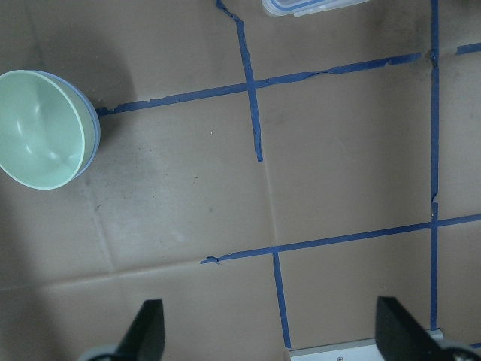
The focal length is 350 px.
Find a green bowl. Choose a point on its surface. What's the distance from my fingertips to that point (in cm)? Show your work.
Where the fingertips would meet: pixel (268, 308), depth ~ 16.0 cm
Green bowl: pixel (49, 120), depth ~ 44.6 cm
Forward = object depth - fingertip depth = 44.6 - 16.0 = 28.6 cm
Right of the fingertips ~ -26.3 cm
Down from the fingertips ~ -13.4 cm
Distance = sqrt(forward**2 + right**2 + down**2) = sqrt(28.6**2 + (-26.3)**2 + (-13.4)**2) = 41.1 cm
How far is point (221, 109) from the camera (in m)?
0.45
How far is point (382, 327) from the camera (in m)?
0.14
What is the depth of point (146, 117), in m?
0.46
